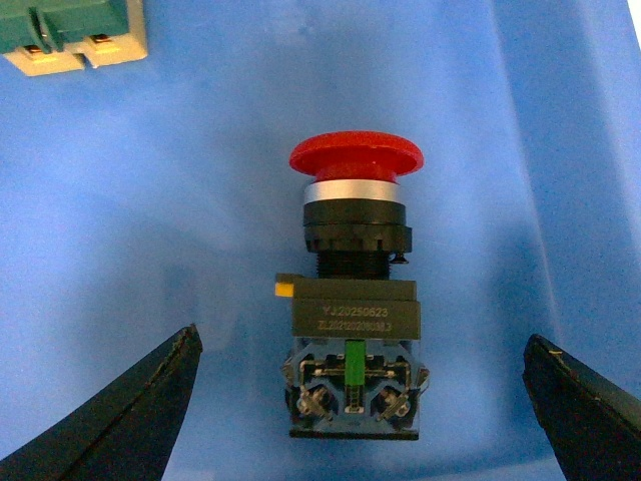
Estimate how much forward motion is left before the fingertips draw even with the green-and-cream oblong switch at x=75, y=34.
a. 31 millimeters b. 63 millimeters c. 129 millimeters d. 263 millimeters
b
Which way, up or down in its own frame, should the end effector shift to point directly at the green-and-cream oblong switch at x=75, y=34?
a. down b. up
b
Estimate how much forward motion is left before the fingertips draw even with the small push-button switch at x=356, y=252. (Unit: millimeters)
11 millimeters
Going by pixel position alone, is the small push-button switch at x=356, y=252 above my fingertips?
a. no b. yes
b
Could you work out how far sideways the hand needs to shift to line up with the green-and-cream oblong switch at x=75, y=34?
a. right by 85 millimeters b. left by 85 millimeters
b
